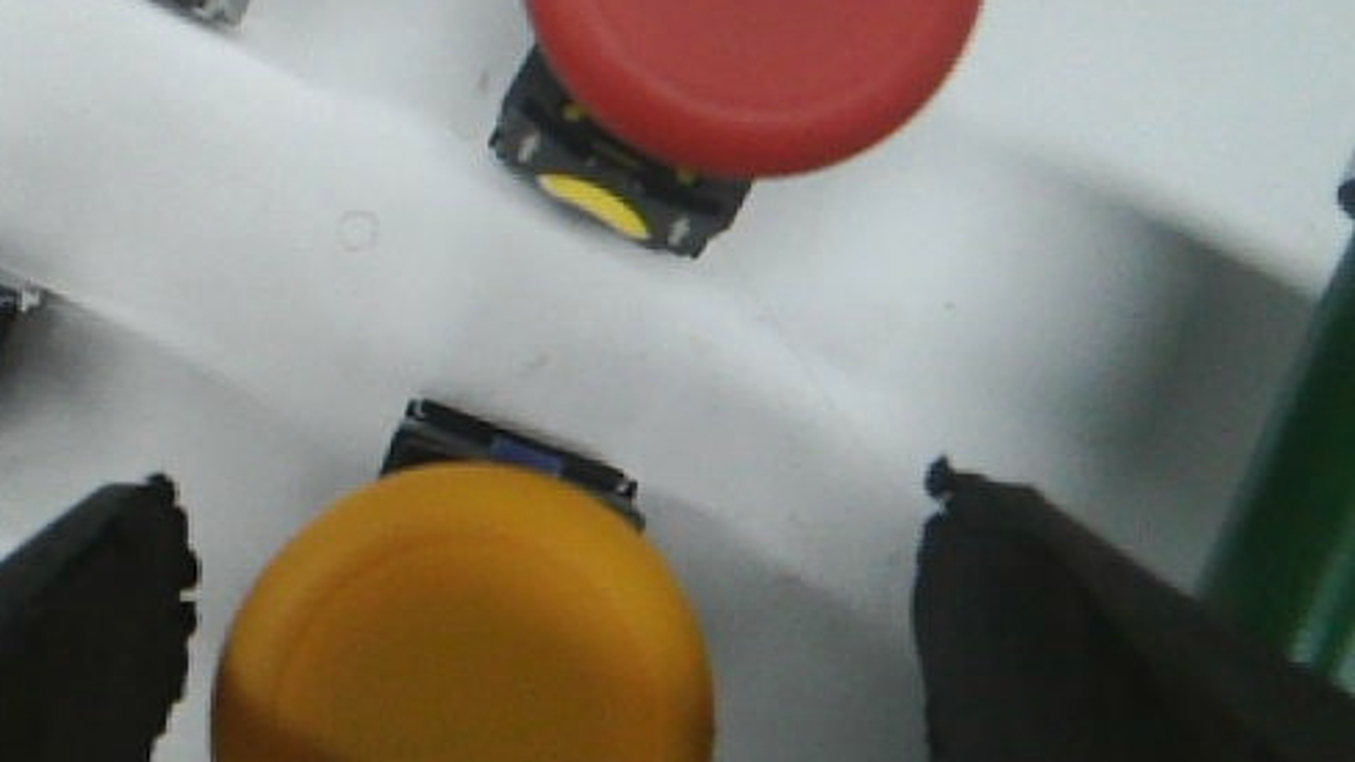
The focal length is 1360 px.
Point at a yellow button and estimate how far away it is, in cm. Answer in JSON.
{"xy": [461, 707], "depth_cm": 10.1}
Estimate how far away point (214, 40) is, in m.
0.18
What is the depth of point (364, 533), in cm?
10.3
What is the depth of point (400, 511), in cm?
10.4
